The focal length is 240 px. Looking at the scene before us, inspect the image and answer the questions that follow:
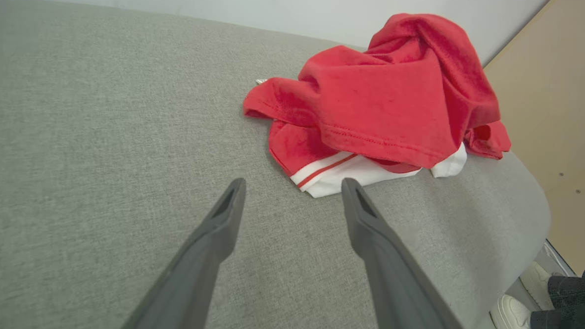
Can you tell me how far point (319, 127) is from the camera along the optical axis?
19.5 centimetres

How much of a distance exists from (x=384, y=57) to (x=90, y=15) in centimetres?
30.5

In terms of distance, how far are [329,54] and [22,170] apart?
234 millimetres

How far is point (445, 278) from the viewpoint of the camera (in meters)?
0.213

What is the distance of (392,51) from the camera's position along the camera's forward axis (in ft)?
0.742

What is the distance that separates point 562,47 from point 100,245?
1219mm

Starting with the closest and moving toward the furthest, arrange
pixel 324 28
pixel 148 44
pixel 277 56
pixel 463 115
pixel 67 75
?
1. pixel 67 75
2. pixel 463 115
3. pixel 148 44
4. pixel 277 56
5. pixel 324 28

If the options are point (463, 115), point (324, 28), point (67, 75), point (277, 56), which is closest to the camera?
point (67, 75)

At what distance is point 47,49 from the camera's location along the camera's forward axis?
0.624 ft

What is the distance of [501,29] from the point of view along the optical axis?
3.083ft

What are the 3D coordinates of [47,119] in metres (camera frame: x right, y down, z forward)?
(-0.161, -0.029, 0.154)

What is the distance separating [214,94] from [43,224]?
0.501 feet

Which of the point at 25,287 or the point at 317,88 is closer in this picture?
the point at 25,287

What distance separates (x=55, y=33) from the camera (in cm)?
20.6

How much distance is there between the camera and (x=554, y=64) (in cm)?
74.9

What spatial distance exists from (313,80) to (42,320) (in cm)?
21.8

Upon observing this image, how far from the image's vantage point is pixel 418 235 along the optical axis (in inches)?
9.05

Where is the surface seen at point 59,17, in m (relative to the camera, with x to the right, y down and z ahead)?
(-0.229, -0.145, 0.225)

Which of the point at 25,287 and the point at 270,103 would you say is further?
the point at 270,103

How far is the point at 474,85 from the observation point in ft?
0.707

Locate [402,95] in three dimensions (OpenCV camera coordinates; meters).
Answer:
(0.090, -0.056, 0.199)

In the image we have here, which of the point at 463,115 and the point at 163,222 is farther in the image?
the point at 463,115

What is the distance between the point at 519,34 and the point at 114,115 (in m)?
1.362
